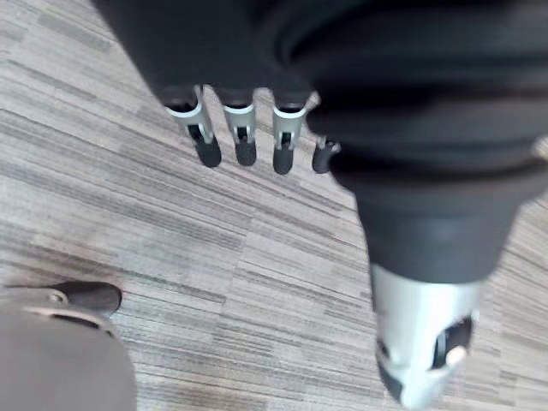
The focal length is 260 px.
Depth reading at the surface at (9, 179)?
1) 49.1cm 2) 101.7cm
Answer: 1)
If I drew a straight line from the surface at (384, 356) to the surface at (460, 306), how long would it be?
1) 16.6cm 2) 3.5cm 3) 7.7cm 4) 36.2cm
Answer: 2)
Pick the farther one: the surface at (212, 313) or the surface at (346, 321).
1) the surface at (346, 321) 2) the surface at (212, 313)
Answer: 1)
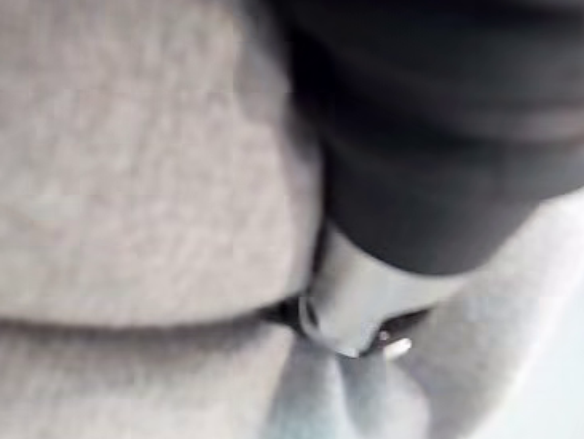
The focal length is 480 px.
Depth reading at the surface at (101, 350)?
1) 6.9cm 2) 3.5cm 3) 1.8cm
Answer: 1)
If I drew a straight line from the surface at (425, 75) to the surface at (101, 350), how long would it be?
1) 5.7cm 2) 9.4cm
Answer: 1)
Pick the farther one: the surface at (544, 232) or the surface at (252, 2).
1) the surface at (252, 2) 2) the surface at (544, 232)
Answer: 2)
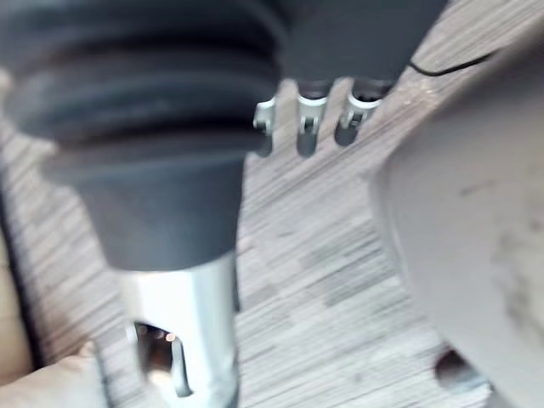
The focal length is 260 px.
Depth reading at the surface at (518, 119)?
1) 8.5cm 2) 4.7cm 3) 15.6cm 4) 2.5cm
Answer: 1)
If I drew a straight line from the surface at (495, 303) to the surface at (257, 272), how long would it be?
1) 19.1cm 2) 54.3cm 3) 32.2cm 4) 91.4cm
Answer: 2)
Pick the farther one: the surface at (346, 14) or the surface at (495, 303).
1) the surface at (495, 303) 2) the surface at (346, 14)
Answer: 1)
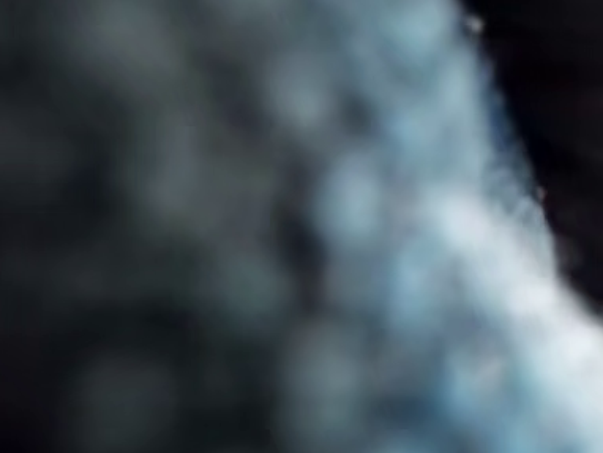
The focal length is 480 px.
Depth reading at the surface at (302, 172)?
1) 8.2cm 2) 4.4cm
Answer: 1)
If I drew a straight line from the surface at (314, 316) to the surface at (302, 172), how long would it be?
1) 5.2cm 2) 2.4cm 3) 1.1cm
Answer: 2)
